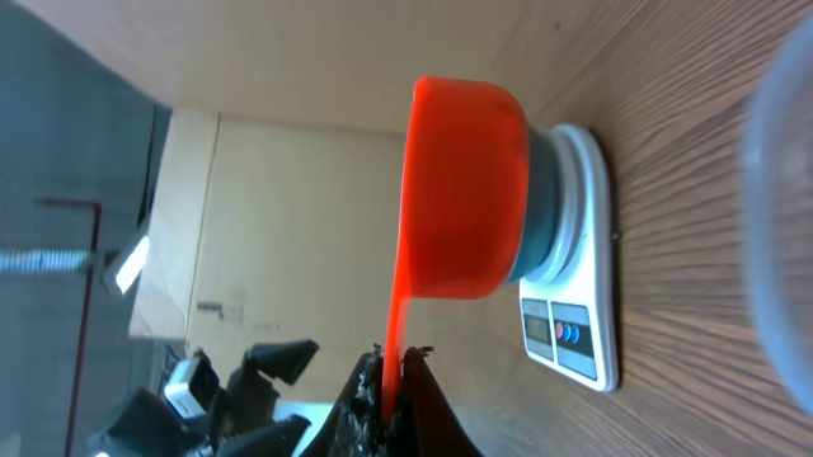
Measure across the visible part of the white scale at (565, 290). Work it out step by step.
True size ≈ 21.5 cm
Edges: (560, 124), (570, 377)
Apparent size = √((570 − 560)² + (377 − 124)²) = 253 px
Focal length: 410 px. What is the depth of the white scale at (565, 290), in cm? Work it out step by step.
Depth = focal length × true size / apparent size = 410 × 21.5 / 253 = 34.8 cm
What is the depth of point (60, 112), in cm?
260.7
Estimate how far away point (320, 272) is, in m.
1.14
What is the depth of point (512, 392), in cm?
51.3
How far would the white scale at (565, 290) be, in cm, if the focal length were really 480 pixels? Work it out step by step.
Depth = focal length × true size / apparent size = 480 × 21.5 / 253 = 40.8 cm
